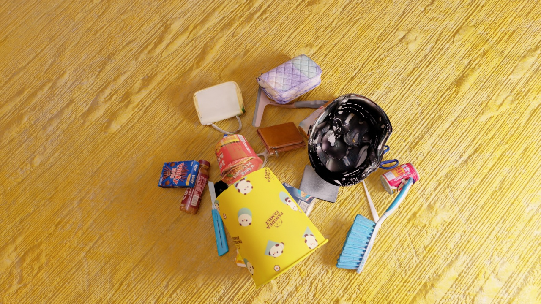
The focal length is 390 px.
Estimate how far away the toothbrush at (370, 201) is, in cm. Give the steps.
Opposite edges: (364, 180), (377, 221)
Physical size parallel to the image plane ≈ 12.9 cm
Apparent size = √((377 − 364)² + (221 − 180)²) = 43 px
Distance from the camera = focal length × physical size ÷ apparent size = 390 × 12.9 ÷ 43 = 117.0 cm
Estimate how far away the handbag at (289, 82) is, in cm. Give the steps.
Opposite edges: (265, 93), (319, 66)
Physical size parallel to the image plane ≈ 20.2 cm
Apparent size = √((319 − 265)² + (93 − 66)²) = 60 px
Distance from the camera = focal length × physical size ÷ apparent size = 390 × 20.2 ÷ 60 = 131.3 cm
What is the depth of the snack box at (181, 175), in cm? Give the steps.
Opposite edges: (160, 174), (197, 174)
Physical size parallel to the image plane ≈ 11.9 cm
Apparent size = 197 − 160 = 37 px
Distance from the camera = focal length × physical size ÷ apparent size = 390 × 11.9 ÷ 37 = 125.4 cm
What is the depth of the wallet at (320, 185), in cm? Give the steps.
Opposite edges: (302, 175), (337, 195)
Physical size parallel to the image plane ≈ 12.4 cm
Apparent size = √((337 − 302)² + (195 − 175)²) = 40 px
Distance from the camera = focal length × physical size ÷ apparent size = 390 × 12.4 ÷ 40 = 120.9 cm
